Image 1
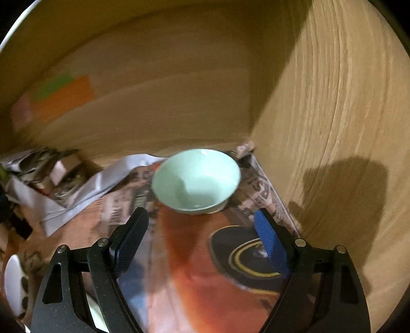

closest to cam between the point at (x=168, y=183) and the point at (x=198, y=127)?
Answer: the point at (x=168, y=183)
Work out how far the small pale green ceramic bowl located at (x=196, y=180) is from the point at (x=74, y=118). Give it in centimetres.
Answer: roughly 32.5 centimeters
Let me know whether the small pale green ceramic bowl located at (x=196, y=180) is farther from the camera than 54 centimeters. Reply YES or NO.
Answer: NO
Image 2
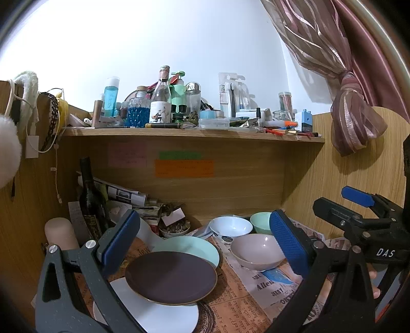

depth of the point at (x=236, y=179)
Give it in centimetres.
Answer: roughly 58.1 centimeters
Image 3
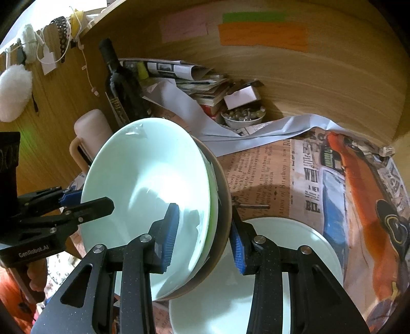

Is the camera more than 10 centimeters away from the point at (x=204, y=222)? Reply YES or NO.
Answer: NO
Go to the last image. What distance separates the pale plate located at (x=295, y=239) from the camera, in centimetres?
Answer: roughly 14.4 centimeters
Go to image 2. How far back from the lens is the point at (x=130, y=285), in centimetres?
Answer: roughly 21.9 centimeters
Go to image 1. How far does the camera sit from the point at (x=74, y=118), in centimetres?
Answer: roughly 27.2 centimeters
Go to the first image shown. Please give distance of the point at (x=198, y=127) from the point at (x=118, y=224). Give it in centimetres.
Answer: roughly 25.3 centimeters
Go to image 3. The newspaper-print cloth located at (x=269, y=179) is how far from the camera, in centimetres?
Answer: roughly 25.1 centimeters
